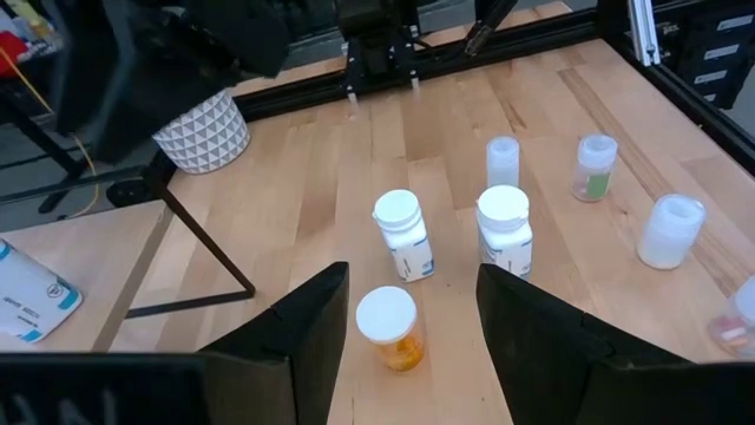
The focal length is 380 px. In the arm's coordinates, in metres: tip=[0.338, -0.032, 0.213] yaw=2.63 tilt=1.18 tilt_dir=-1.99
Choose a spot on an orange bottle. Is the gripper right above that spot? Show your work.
Orange bottle: at (387, 327)
Going straight down, the gripper lands: below the picture
Error right in the picture ≈ -0.040 m
Error up in the picture ≈ 0.082 m
Picture right, in the arm's axes = (cos(yaw), sin(yaw)) = (cos(2.63), sin(2.63)) = (-0.872, 0.490)
Picture up, in the arm's axes = (-sin(yaw), cos(yaw)) = (-0.490, -0.872)
Move = error right · picture right + error up · picture up = -0.040 · (-0.872, 0.490) + 0.082 · (-0.490, -0.872) = (-0.005, -0.091) m
New position = tip + move = (0.338, -0.032) + (-0.005, -0.091) = (0.333, -0.123) m
Length of the move = √((-0.005)² + (-0.091)²) = 0.091 m
Lined up (within 0.02 m)? 0.091 ≥ 0.02, so no
